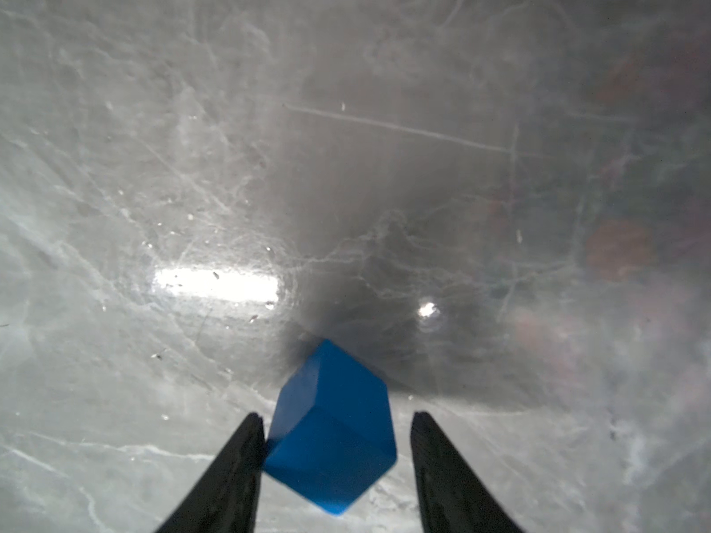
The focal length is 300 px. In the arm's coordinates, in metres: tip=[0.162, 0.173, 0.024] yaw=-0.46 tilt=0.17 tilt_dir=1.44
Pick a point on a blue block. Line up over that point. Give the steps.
Blue block: pixel (332, 429)
Spot straight below the gripper: (336, 435)
Error right in the image ≈ -0.001 m
Error up in the image ≈ 0.012 m
Image right, in the arm's axes = (cos(yaw), sin(yaw)) = (cos(-0.46), sin(-0.46)) = (0.896, -0.444)
Image up, in the arm's axes = (-sin(yaw), cos(yaw)) = (0.444, 0.896)
Move = error right × image right + error up × image up = -0.001 × (0.896, -0.444) + 0.012 × (0.444, 0.896) = (0.004, 0.011) m
Goal = tip + move = (0.162, 0.173) + (0.004, 0.011) = (0.166, 0.184) m
Length of the move = √(0.004² + 0.011²) = 0.012 m
Already lined up (within 0.02 m)? 0.012 < 0.02, so yes
